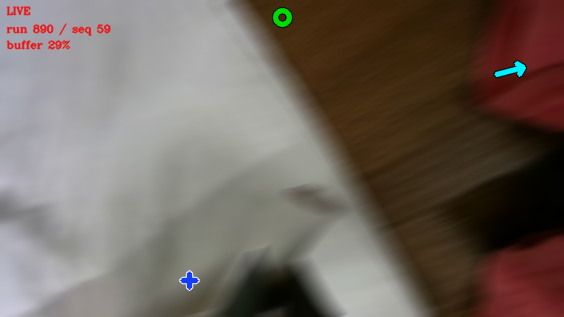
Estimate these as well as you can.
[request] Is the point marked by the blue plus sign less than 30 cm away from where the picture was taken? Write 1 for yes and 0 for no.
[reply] 1
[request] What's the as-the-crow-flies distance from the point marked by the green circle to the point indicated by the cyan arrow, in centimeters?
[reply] 10.9
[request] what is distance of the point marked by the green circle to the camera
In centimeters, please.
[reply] 14.4
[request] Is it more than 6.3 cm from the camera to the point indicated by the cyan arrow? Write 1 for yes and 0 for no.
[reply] 1
